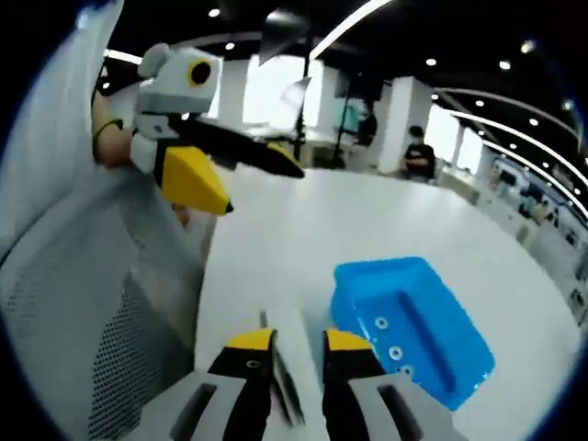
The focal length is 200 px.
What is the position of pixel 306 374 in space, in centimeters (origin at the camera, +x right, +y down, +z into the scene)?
(0.8, 12.0, 13.5)

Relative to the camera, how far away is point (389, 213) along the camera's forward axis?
0.432 meters

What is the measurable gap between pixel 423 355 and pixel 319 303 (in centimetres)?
13.4

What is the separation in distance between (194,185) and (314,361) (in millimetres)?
165

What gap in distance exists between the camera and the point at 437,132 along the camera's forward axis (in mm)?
3351

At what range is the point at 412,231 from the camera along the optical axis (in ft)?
1.221

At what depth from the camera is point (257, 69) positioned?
8.866 feet

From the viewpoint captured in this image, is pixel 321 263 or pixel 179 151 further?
pixel 321 263

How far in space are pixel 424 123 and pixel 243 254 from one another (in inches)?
161.84

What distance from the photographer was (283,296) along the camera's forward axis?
20.9cm

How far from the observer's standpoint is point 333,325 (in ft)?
0.594

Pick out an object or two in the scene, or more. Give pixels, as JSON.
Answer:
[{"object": "tweezers", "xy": [277, 368]}]

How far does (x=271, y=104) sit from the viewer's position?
316.7cm

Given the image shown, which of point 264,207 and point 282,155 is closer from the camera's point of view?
point 282,155

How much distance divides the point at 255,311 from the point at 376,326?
0.128 meters

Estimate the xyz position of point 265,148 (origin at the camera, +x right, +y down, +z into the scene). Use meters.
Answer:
(-0.032, -0.085, 0.178)

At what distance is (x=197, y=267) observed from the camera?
0.755 ft

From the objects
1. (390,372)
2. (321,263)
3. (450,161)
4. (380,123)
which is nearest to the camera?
(390,372)
